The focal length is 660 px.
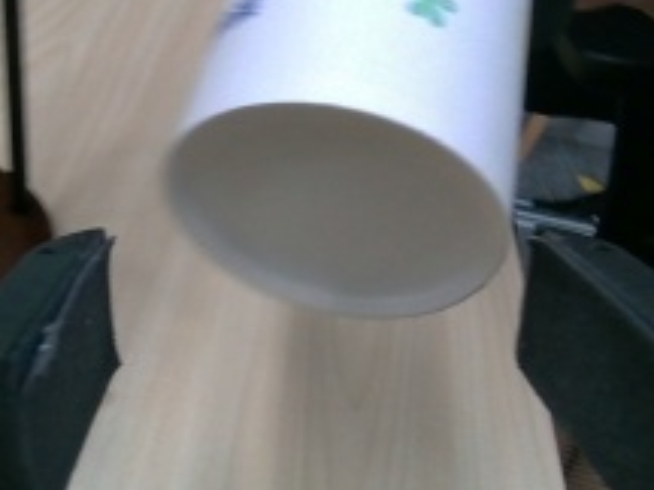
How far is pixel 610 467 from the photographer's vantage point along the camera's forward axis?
83 millimetres

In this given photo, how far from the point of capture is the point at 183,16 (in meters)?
0.39

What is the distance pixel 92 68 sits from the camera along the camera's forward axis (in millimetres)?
329

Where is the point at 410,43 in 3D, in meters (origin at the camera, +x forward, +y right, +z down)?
(0.092, 0.011, -0.028)

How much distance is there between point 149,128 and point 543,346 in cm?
24.6

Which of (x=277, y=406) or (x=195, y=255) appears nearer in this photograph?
(x=277, y=406)

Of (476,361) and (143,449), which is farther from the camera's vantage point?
(476,361)

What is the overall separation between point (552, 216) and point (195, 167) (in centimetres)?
146.7

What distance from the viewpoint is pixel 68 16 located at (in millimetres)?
362

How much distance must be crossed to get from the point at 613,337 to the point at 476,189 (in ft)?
0.09

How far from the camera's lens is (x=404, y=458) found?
0.21 metres

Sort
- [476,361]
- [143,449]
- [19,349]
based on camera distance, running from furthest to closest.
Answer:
[476,361] → [143,449] → [19,349]

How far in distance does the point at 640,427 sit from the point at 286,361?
16.1 cm

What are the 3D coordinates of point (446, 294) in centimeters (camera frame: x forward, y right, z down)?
(11.4, 2.0, 0.8)

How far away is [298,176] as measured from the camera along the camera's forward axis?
0.323 feet

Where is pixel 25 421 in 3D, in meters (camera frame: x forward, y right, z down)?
(0.065, -0.031, 0.018)

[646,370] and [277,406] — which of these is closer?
[646,370]

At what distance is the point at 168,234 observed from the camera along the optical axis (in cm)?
25.8

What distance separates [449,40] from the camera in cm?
9.5

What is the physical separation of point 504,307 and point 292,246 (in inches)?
7.15

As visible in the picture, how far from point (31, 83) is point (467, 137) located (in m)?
0.28

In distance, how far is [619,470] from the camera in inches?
3.19

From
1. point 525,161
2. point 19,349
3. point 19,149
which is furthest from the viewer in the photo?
point 525,161
